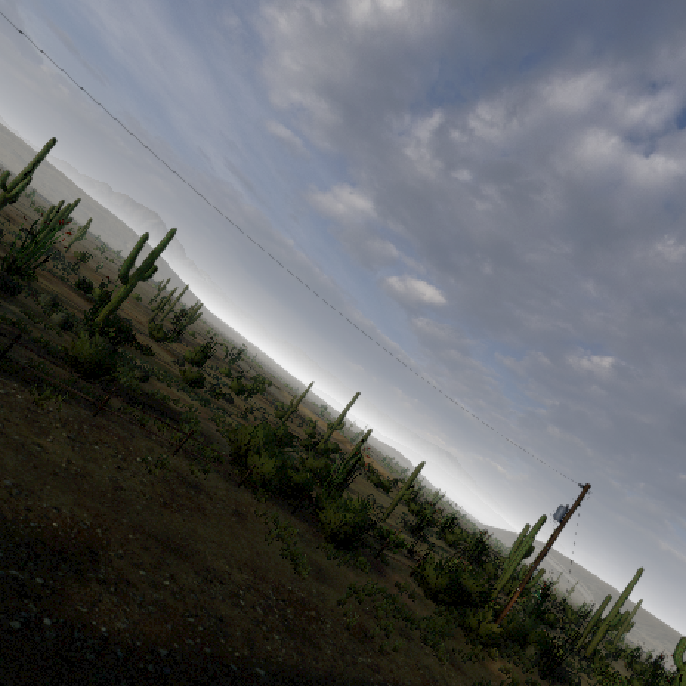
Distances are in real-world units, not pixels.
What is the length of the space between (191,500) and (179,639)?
613 centimetres

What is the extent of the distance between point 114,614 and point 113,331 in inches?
958

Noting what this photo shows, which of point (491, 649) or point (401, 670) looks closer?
point (401, 670)

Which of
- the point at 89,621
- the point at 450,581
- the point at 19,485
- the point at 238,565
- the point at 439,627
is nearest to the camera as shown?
the point at 89,621

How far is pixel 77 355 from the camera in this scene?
1660 centimetres

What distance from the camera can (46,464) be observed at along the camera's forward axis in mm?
9479

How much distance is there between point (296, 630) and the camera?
381 inches

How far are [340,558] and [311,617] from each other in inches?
238

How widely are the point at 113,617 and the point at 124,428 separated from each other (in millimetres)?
9021

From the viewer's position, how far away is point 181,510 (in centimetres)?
1161

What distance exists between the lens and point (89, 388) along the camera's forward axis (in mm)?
14852

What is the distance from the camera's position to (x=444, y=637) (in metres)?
15.4

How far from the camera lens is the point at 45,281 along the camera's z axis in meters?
41.9

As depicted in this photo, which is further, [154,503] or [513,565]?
[513,565]

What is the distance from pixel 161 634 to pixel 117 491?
442 centimetres

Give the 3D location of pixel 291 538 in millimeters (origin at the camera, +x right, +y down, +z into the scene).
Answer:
(-1566, 6231, 14600)

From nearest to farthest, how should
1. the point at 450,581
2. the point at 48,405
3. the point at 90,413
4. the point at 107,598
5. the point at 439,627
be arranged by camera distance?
the point at 107,598 → the point at 48,405 → the point at 90,413 → the point at 439,627 → the point at 450,581

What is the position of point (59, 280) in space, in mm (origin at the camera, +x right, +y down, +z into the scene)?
(-27061, -5661, 49870)

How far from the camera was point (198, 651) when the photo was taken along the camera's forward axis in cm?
683

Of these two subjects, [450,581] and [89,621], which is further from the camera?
[450,581]

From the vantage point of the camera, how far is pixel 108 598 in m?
6.68

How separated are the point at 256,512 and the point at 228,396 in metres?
32.3

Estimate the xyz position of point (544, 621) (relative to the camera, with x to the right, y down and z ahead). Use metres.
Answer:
(19.30, 26.73, 41.06)
